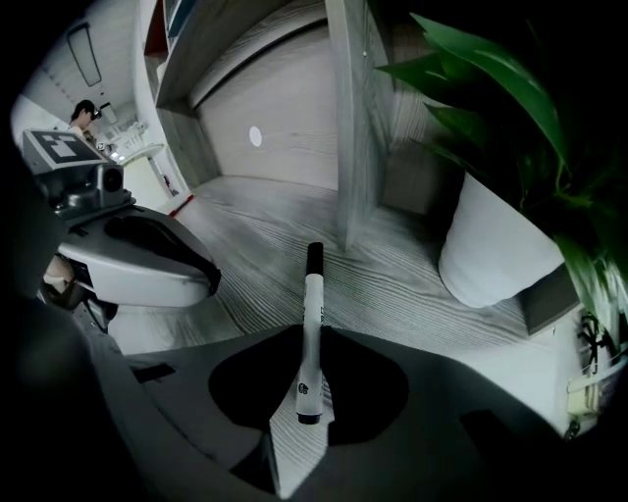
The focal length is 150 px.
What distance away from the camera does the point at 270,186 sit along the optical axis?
312 mm

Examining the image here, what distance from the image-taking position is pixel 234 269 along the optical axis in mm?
156

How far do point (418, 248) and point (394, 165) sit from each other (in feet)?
0.403

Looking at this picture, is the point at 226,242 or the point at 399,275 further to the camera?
the point at 226,242

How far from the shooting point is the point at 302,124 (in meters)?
0.210

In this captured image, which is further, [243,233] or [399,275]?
[243,233]

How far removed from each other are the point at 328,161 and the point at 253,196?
0.537 feet

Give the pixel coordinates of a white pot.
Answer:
(491,245)

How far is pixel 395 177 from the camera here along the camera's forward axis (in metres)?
0.191

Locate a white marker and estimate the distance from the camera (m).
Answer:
(312,293), 0.117 m

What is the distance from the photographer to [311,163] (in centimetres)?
25.5

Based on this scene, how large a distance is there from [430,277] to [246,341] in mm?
165

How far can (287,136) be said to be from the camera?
0.800ft

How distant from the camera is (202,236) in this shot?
0.208 metres

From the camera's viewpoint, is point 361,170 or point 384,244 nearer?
point 361,170

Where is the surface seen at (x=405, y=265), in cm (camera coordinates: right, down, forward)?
(9.5, 1.6, 14.0)

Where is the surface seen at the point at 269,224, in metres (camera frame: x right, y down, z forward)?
(-0.065, -0.038, 0.209)

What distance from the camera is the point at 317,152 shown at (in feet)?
0.768

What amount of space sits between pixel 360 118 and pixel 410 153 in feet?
0.429
